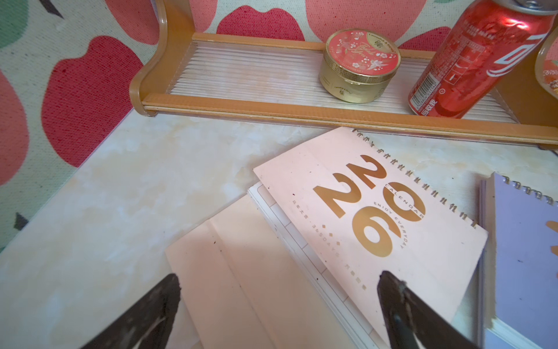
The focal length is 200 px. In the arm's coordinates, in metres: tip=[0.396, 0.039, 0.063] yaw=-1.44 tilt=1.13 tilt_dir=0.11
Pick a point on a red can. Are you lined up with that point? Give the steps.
Red can: pixel (500, 29)
Spot straight below the gripper: (272, 296)
Error right in the picture ≈ 0.185 m
Error up in the picture ≈ 0.167 m
Picture right, in the arm's axes = (cos(yaw), sin(yaw)) = (cos(-1.44), sin(-1.44)) = (0.130, -0.991)
Picture up, in the arm's axes = (-sin(yaw), cos(yaw)) = (0.991, 0.130)
Move = error right × picture right + error up × picture up = 0.185 × (0.130, -0.991) + 0.167 × (0.991, 0.130) = (0.190, -0.162) m
New position = tip + move = (0.396, 0.039) + (0.190, -0.162) = (0.586, -0.123) m
Distance to move = √(0.190² + (-0.162)²) = 0.250 m
Lined up (within 0.02 m)? 0.250 ≥ 0.02, so no
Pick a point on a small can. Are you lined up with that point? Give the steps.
Small can: pixel (361, 62)
Spot straight below the gripper: (272, 296)
Error right in the picture ≈ 0.107 m
Error up in the picture ≈ 0.231 m
Picture right, in the arm's axes = (cos(yaw), sin(yaw)) = (cos(-1.44), sin(-1.44)) = (0.130, -0.991)
Picture up, in the arm's axes = (-sin(yaw), cos(yaw)) = (0.991, 0.130)
Move = error right × picture right + error up × picture up = 0.107 × (0.130, -0.991) + 0.231 × (0.991, 0.130) = (0.243, -0.076) m
New position = tip + move = (0.396, 0.039) + (0.243, -0.076) = (0.639, -0.037) m
Distance to move = √(0.243² + (-0.076)²) = 0.255 m
Lined up (within 0.02 m)? 0.255 ≥ 0.02, so no
